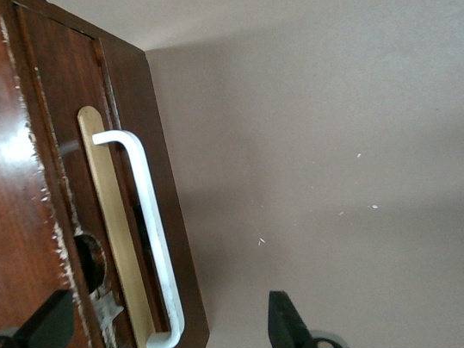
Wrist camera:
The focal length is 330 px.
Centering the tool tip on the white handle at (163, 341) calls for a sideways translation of 1.1 centimetres to the left.
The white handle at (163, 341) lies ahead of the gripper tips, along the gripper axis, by 7.6 centimetres.
